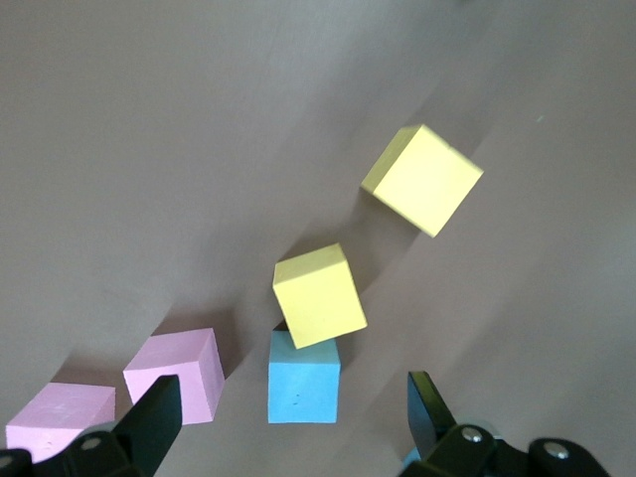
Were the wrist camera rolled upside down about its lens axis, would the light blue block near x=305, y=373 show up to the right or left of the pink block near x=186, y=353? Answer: left
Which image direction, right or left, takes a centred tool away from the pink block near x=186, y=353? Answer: right
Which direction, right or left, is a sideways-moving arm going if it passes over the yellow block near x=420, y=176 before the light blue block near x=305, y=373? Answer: left
